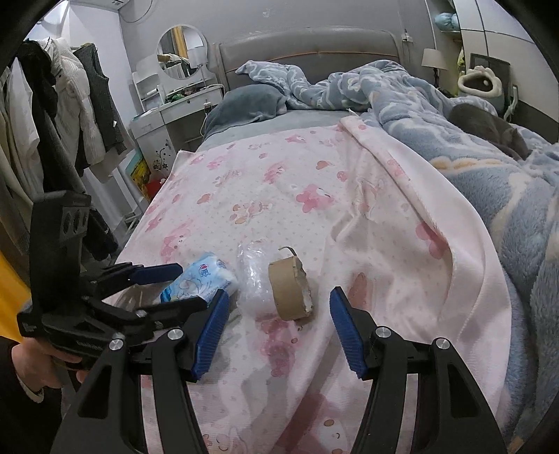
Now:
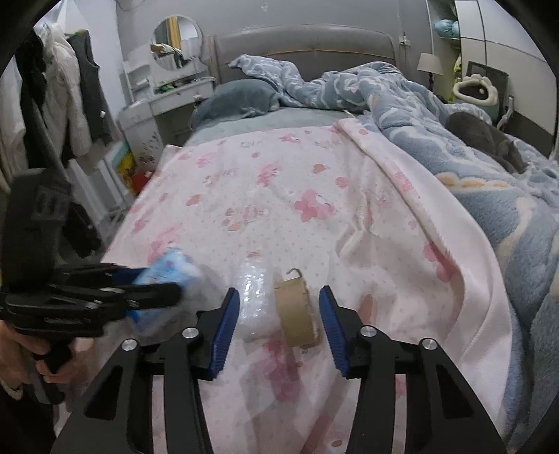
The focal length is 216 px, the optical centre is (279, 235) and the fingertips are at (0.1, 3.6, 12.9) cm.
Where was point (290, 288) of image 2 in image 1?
[283, 264]
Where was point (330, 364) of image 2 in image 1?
[321, 337]
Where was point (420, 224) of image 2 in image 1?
[412, 205]
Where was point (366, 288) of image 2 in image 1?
[358, 267]
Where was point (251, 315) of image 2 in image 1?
[251, 297]
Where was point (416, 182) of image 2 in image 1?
[409, 167]
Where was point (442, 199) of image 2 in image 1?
[433, 181]
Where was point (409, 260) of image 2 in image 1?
[403, 241]
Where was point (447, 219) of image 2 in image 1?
[438, 199]
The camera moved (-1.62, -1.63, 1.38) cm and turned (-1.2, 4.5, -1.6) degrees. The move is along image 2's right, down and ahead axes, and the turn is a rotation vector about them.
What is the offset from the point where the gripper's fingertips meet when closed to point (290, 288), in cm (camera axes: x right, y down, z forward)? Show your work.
Match in image 1: (283, 264)
Lens distortion: small
Without the rotation = (283, 264) rotated by (1.2, -4.5, 1.6) degrees = (265, 259)
Shift in y = 259 - 288 = -29 px
Pixels from centre = 259 - 235 = 24 px
Depth = (focal length × move down - pixels from centre × move ahead) / shift = (216 × (-1.63) - 24 × 1.38) / (-29) = (-352.08 - 33.12) / (-29) = -385.2 / (-29) = 13.3 cm
Right of the camera = (x - centre x) × depth / focal length = (290 - 279) × 13.3 / 216 = 0.7 cm
Down from the camera = (y - centre y) × depth / focal length = (288 - 235) × 13.3 / 216 = 3.3 cm
Offset = (right, down, depth) - fingertips = (0.7, 3.3, 13.3) - (0.1, 3.6, 12.9) = (0.6, -0.3, 0.4) cm
Is that point where the fingertips would close? yes
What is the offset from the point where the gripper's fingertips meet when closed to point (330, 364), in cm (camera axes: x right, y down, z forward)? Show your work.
Match in image 1: (321, 337)
Lens distortion: too large to triangulate
Depth ≈ 12.2 cm
Right of the camera ≈ 3.4 cm
Down from the camera ≈ 8.6 cm
Offset = (right, down, depth) - fingertips = (3.4, 8.6, 12.2) - (0.1, 3.6, 12.9) = (3.3, 5.0, -0.7) cm
Is that point where the fingertips would close? no
